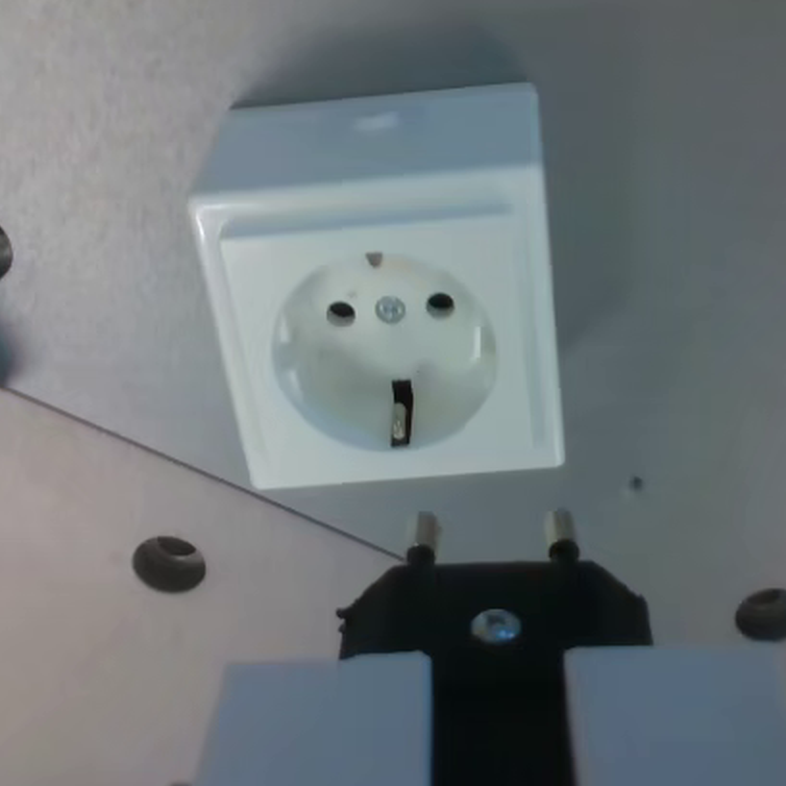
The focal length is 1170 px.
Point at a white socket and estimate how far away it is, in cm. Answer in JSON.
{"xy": [373, 227], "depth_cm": 19.7}
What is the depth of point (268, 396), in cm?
21.4
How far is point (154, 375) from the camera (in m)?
0.268
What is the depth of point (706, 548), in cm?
29.0
